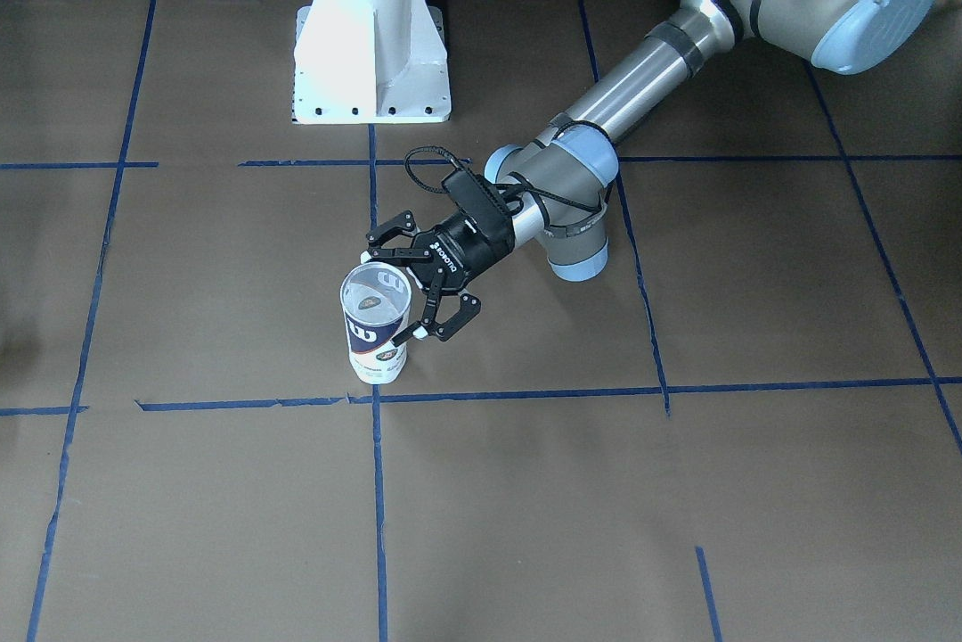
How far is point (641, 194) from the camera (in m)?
0.995
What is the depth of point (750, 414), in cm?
84.9
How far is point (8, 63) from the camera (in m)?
1.051
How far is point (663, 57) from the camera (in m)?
0.786
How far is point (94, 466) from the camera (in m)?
0.782
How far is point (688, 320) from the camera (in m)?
0.912
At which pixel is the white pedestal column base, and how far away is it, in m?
(356, 61), 0.998 m
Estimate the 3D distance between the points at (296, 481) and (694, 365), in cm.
57.6
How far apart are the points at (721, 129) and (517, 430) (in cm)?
66.0
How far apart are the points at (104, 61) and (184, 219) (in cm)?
37.6
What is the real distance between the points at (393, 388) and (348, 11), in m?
0.563
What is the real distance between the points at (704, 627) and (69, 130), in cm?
115.8
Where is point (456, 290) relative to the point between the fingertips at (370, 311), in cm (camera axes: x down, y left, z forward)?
-2.3, -9.5, -1.1
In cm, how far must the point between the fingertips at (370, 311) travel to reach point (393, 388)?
18.4
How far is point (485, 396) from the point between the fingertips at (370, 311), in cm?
24.1
